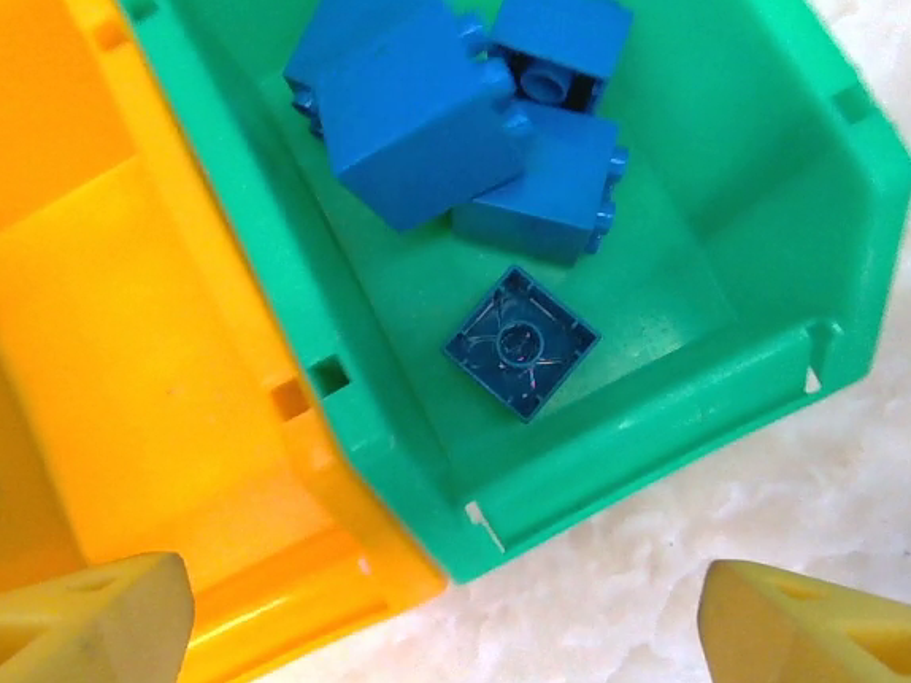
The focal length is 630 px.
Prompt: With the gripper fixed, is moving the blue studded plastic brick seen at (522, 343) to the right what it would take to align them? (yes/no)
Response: no

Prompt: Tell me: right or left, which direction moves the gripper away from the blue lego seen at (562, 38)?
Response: left

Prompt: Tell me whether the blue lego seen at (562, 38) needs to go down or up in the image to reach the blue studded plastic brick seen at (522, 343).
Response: down

